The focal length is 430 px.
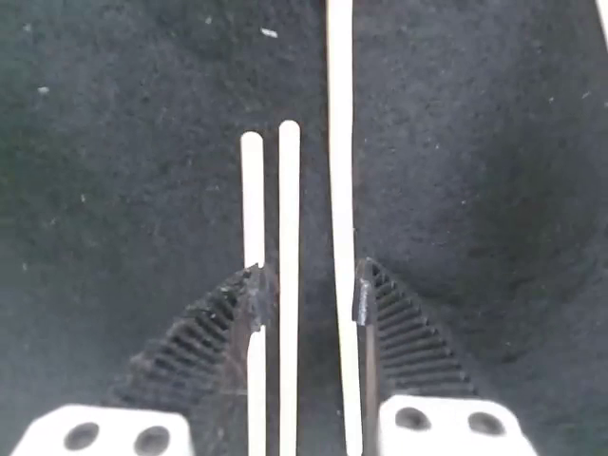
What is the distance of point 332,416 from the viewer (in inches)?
6.25

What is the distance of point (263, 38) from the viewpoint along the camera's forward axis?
11.7 centimetres

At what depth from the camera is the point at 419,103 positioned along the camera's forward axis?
125 millimetres

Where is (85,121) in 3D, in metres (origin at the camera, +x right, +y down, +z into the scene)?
(-0.060, -0.028, 0.122)

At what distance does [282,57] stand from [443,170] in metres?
0.058

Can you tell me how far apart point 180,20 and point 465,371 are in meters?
0.109

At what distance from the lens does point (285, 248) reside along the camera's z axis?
13.6 cm

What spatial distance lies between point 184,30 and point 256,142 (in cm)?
3.5

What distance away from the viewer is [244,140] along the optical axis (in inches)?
4.96

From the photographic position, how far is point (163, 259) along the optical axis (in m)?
0.137

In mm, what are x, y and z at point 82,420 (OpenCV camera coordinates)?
(-37, 34, 74)

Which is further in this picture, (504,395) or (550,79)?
(504,395)

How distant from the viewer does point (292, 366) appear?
15.1 centimetres

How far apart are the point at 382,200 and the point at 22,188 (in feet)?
0.353

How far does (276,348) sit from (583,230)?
4.23 inches

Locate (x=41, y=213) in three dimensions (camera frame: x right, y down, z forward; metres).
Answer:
(-0.077, -0.002, 0.130)

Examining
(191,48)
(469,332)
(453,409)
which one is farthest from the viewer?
(469,332)

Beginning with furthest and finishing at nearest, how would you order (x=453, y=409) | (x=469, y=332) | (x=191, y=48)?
1. (x=469, y=332)
2. (x=191, y=48)
3. (x=453, y=409)

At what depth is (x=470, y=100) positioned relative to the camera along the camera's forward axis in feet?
0.410

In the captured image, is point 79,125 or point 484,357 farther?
point 484,357

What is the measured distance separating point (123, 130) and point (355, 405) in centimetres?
12.1

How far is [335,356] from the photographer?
150 mm
